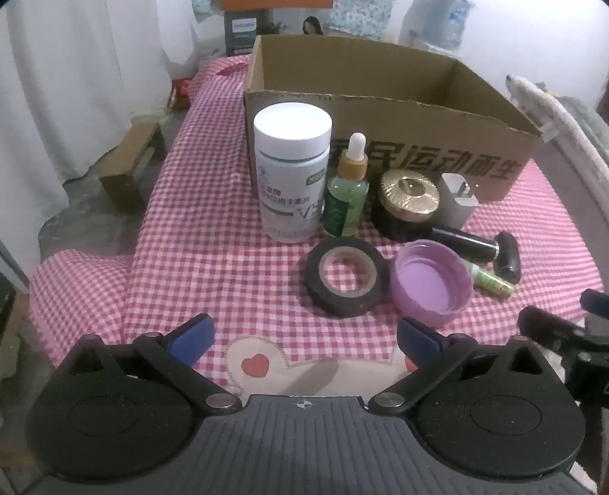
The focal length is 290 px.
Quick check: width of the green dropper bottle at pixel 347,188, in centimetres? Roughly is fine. 3 cm.
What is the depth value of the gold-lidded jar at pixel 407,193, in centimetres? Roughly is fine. 22 cm.
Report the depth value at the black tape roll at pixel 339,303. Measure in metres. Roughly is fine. 0.20 m.
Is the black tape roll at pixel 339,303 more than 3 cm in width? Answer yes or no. Yes.
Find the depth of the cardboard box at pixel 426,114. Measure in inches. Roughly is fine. 8 in.
